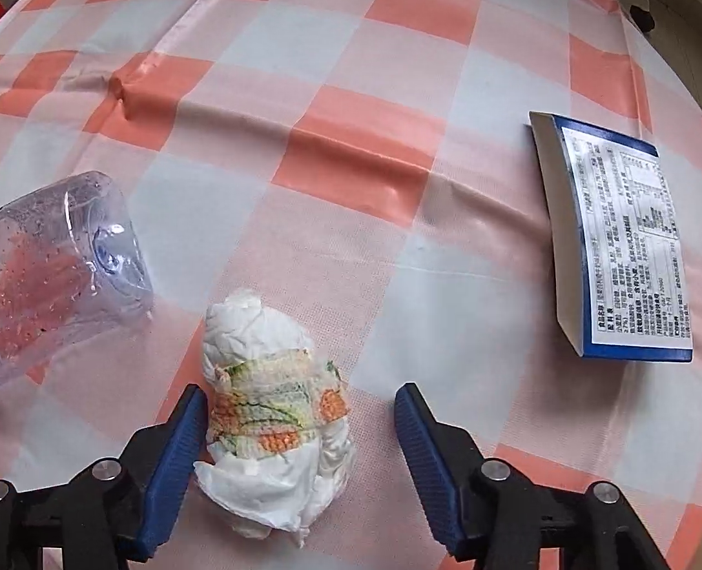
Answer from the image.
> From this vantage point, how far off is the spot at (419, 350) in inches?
5.1
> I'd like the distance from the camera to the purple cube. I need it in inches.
not visible
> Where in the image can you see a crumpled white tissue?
(277, 423)
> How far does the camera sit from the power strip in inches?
no power strip in view
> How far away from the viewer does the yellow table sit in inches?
yellow table not found
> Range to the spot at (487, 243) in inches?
5.5
